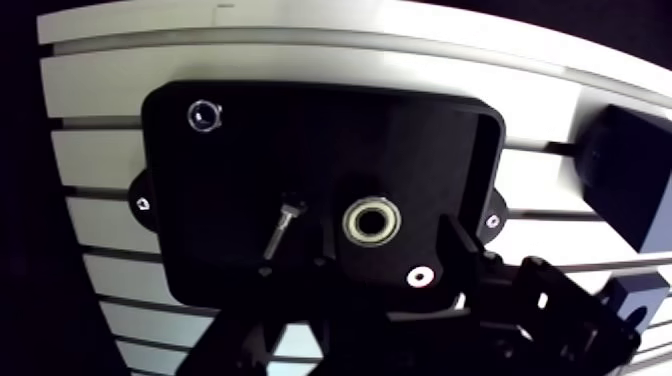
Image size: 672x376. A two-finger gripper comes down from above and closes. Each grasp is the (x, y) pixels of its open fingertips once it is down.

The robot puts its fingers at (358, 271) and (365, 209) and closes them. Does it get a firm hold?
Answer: No

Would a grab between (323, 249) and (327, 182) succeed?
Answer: No

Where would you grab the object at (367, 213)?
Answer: [[329, 230], [414, 203]]

